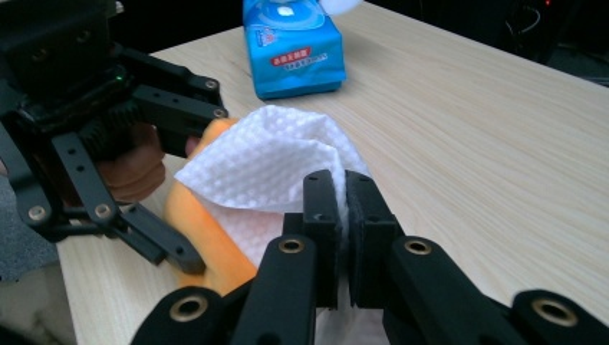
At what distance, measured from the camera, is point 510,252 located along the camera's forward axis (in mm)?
237

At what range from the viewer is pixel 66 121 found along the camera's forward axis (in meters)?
0.143

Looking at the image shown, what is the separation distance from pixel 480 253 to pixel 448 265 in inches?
8.29

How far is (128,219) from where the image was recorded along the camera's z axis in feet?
0.412

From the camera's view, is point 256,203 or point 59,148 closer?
point 256,203

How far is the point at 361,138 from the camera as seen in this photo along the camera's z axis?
33.4 cm

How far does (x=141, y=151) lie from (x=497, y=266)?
25.9 centimetres

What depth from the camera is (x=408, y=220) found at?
0.853ft

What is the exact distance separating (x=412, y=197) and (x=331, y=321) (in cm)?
21.3

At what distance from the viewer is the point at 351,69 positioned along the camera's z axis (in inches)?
17.27

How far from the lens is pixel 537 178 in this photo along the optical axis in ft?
0.943

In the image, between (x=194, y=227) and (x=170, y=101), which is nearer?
(x=194, y=227)

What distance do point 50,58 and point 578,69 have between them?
2.193 metres

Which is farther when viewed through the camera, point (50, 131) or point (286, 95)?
point (286, 95)

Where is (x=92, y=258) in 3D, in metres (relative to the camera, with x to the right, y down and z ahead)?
(-0.166, 0.067, 0.244)

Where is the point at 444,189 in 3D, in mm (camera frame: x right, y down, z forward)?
(127, 15, 283)

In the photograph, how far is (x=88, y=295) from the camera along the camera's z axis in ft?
0.730

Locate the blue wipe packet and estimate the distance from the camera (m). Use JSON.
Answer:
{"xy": [292, 46], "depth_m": 0.354}
